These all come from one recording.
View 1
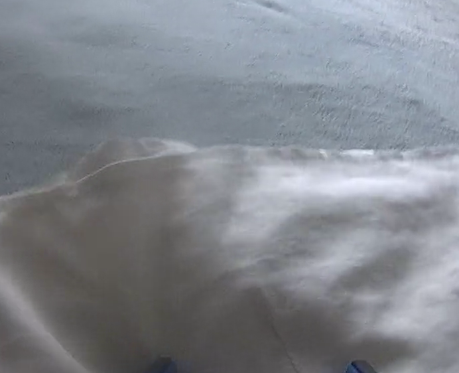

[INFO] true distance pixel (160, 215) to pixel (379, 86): 26 cm
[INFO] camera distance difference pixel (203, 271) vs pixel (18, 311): 2 cm
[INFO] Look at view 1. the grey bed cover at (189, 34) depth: 37 cm
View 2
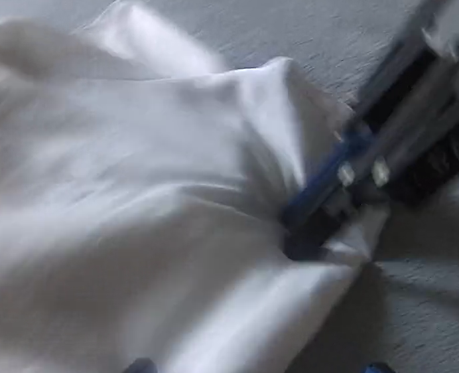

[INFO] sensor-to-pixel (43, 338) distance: 16 cm
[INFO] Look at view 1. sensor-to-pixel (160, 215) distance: 17 cm
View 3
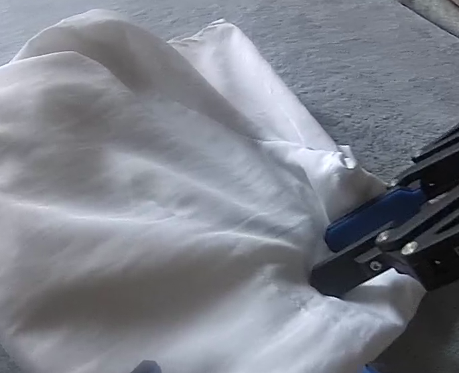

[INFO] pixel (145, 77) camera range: 29 cm
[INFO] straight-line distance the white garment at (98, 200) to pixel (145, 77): 10 cm
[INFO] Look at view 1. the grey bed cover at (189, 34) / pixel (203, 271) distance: 25 cm
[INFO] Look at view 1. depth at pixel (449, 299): 17 cm
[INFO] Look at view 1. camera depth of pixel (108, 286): 15 cm
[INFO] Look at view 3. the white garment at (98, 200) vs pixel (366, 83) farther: pixel (366, 83)
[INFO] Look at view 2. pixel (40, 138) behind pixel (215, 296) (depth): 5 cm
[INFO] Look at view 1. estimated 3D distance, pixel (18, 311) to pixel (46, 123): 14 cm
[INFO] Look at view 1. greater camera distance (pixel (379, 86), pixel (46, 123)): pixel (379, 86)
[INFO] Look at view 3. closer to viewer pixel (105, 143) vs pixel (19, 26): pixel (105, 143)
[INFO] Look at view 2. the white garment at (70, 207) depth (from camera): 20 cm
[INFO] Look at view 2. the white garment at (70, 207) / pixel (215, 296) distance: 7 cm
